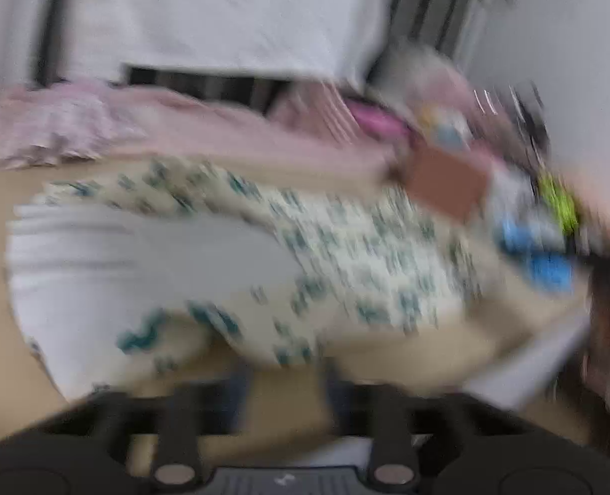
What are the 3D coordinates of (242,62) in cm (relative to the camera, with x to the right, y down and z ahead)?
(-14.3, -44.6, 80.6)

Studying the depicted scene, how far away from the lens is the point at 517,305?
0.35 meters

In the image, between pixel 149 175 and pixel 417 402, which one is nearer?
pixel 417 402

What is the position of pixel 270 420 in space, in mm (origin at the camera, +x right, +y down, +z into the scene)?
(-17, 88, 175)

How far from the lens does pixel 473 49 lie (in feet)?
4.01

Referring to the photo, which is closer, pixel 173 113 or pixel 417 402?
pixel 417 402

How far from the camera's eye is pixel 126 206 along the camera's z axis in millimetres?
304

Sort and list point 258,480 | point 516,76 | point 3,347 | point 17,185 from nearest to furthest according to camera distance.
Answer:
1. point 258,480
2. point 3,347
3. point 17,185
4. point 516,76

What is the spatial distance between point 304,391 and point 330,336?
0.05 m

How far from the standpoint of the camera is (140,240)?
26.3 cm

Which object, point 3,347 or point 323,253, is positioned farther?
point 323,253

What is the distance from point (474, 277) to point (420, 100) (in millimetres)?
649

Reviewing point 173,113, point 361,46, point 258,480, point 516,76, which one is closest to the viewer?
point 258,480

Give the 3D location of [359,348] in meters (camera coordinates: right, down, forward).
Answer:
(0.036, 0.066, 0.238)

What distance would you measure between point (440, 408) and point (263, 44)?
0.89 m

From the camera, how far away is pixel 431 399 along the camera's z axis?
8.8cm

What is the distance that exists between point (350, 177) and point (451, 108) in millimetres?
379

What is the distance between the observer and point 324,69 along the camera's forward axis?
0.89m

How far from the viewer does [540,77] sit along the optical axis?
1.05 metres

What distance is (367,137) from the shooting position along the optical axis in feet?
2.60

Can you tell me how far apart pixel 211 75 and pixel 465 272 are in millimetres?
749

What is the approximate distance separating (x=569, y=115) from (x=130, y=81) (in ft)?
4.36

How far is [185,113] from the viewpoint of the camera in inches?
23.01
